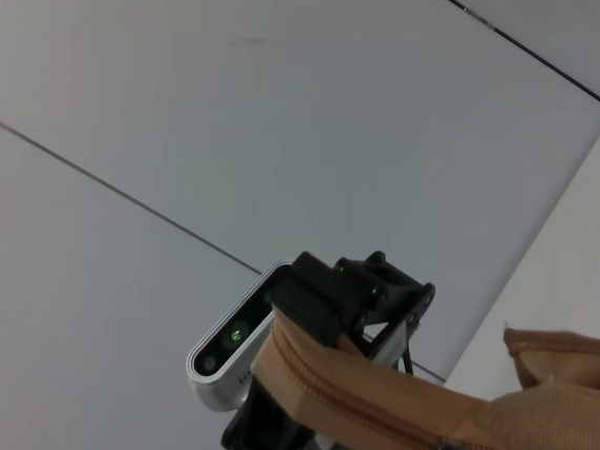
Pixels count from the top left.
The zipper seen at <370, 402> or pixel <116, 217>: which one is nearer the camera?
the zipper seen at <370, 402>
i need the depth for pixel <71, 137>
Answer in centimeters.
76.5 centimetres
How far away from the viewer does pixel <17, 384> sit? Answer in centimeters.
78.0 centimetres
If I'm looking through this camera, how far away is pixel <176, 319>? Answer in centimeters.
79.5 centimetres
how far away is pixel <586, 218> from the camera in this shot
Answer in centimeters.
73.0 centimetres
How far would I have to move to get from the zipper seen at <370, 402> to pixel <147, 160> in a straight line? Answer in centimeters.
60.0 centimetres
